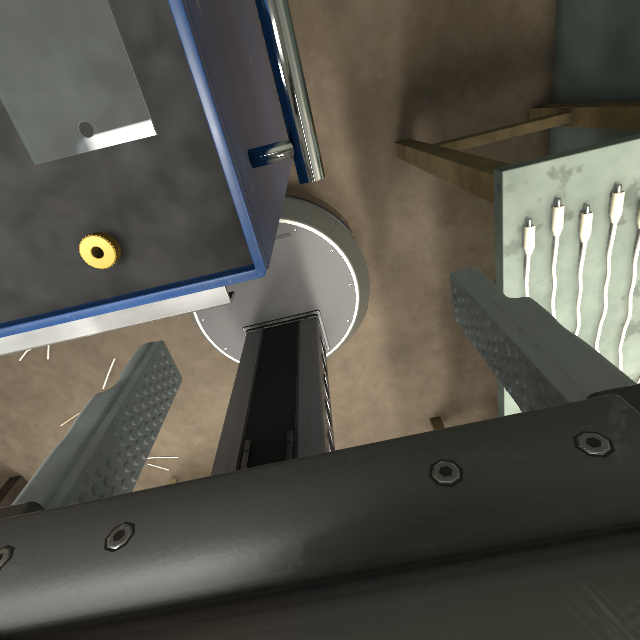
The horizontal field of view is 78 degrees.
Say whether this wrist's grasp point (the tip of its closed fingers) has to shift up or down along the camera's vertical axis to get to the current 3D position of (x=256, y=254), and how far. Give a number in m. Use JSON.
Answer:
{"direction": "up", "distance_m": 0.054}

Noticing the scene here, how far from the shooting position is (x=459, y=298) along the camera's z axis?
0.14m

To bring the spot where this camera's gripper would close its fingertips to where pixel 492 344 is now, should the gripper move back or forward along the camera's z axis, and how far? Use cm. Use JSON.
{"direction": "back", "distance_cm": 3.9}

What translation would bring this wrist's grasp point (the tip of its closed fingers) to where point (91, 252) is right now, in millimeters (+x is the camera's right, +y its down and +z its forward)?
(-166, -54, 139)

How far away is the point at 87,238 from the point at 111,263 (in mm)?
23

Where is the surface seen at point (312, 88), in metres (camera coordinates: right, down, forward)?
(-0.021, -0.643, 1.088)

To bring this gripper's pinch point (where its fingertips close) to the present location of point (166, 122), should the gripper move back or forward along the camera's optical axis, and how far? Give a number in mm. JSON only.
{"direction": "forward", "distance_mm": 114}

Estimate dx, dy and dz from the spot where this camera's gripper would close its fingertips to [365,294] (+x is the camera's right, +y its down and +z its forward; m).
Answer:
(0.138, -0.078, 0.997)

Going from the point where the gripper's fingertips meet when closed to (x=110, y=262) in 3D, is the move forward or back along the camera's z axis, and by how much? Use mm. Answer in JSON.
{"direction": "forward", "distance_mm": 143}

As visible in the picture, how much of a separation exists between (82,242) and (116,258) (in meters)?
0.02

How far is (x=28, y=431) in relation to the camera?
1.62m

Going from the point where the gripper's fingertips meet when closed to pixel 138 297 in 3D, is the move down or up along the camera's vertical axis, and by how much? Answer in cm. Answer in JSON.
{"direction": "up", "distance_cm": 2.1}

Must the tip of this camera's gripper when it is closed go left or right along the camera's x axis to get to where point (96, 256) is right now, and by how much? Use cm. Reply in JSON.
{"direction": "left", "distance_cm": 16.4}

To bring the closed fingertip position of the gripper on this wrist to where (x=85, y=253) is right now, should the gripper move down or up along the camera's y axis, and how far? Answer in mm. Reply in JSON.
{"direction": "up", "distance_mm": 53}

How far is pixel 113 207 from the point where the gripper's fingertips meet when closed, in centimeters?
22.1

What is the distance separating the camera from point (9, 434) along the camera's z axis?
1.63 metres

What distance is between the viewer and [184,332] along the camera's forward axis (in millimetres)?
1432

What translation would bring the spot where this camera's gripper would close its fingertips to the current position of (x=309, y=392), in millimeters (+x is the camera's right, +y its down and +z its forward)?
(-17, 148, 667)

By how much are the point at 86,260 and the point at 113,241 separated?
0.082 feet

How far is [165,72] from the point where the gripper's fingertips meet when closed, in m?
0.21
